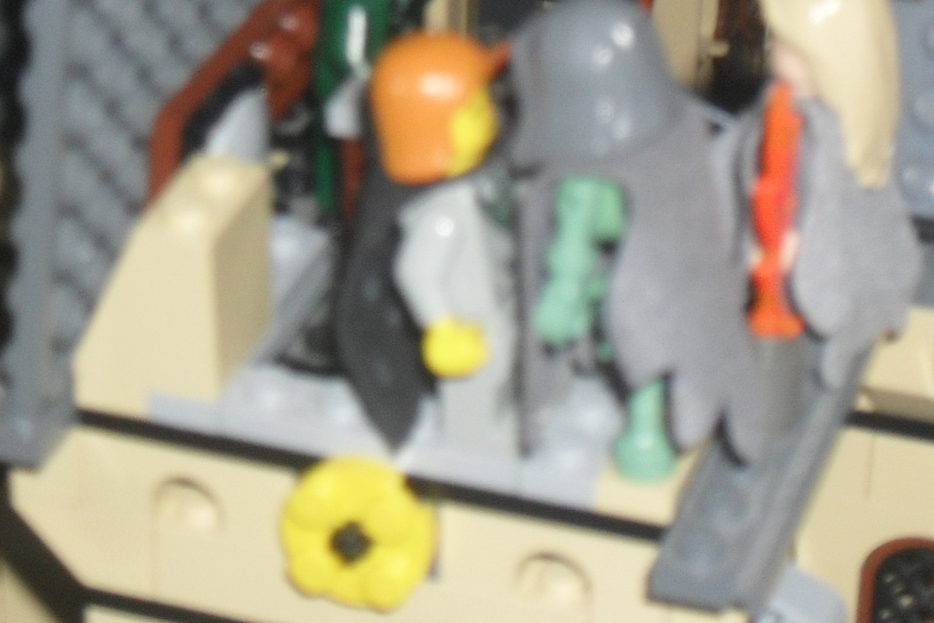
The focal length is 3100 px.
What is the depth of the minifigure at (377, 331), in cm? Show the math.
Opposite edges: (455, 32), (392, 447)
True span: about 4.2 cm
Apparent span = sqrt((455 - 392)^2 + (447 - 32)^2) = 420 px
Distance = focal length * true span / apparent span = 3100 * 4.2 / 420 = 31.0 cm
